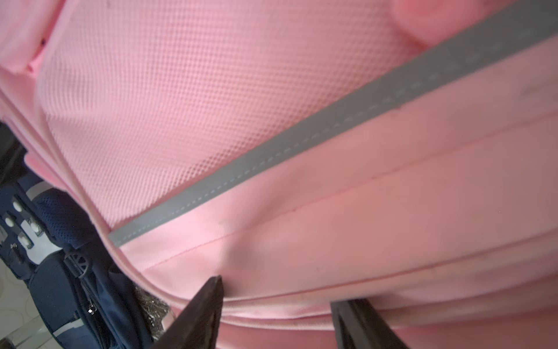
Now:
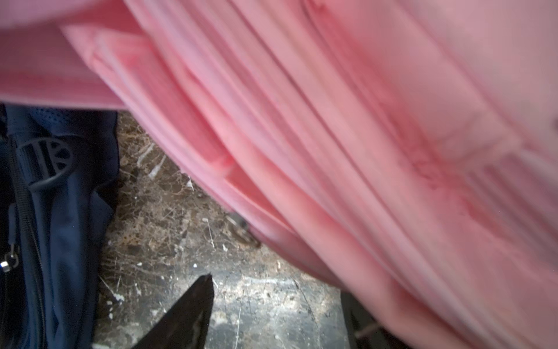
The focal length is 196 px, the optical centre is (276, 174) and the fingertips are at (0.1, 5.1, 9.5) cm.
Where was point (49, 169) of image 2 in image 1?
[80, 270]
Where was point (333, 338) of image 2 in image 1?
out of view
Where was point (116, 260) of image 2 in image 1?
[142, 297]
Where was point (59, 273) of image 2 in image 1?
[110, 315]
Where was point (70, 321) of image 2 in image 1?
[127, 335]
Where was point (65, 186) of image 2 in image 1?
[93, 274]
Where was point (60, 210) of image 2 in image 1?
[98, 285]
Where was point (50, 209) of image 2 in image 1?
[93, 285]
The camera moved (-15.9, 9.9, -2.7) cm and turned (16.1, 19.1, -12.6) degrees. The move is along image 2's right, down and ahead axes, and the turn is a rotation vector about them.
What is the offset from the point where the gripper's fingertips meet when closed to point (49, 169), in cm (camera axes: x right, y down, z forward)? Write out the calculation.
Same point in image 1: (80, 270)
Lens distortion: small
With the camera's turn undone = (80, 270) rotated by (-16.1, -19.1, 12.6) degrees = (-292, 357)
Parallax in x = -292 − 49 = -341 px
Pixels from centre = -292 − 276 = -568 px
Depth = (focal length × move right − pixels from centre × move ahead) / parallax = (196 × (-15.9) − (-568) × (-2.7)) / (-341) = (-3116.4 − 1533.6) / (-341) = -4650 / (-341) = 13.6 cm
Right of the camera = (x − centre x) × depth / focal length = (49 − 276) × 13.6 / 196 = -15.8 cm
Down from the camera = (y − centre y) × depth / focal length = (169 − 174) × 13.6 / 196 = -0.3 cm
Offset = (right, down, depth) − fingertips = (-15.8, -0.3, 13.6) − (0.1, 5.1, 9.5) = (-15.9, -5.4, 4.1) cm
If I closed now, would that point be between the fingertips? no
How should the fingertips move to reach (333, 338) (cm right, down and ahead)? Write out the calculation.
Same point in image 1: out of view, so can't triangulate
Depth by eye ≈ 15.1 cm
Right of the camera ≈ 4.4 cm
Down from the camera ≈ 11.9 cm
Offset = (right, down, depth) − fingertips = (4.4, 11.9, 15.1) − (0.1, 5.1, 9.5) = (4.3, 6.8, 5.6) cm
If I closed now, would that point be between the fingertips? no
